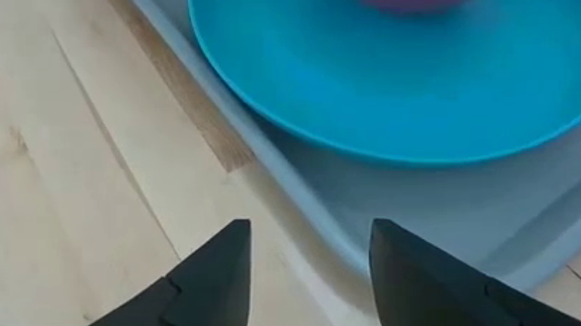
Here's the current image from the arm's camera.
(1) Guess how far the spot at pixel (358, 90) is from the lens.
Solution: ~27.4 cm.
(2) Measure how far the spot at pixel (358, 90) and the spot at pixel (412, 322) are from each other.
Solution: ~20.4 cm.
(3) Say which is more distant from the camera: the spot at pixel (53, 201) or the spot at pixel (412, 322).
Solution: The spot at pixel (53, 201).
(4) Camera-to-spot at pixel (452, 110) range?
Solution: ~26.7 cm.
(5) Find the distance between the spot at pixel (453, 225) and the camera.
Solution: ~23.6 cm.
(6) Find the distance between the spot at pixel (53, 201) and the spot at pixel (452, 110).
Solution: ~22.5 cm.
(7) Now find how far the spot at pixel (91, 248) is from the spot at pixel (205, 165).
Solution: ~7.2 cm.
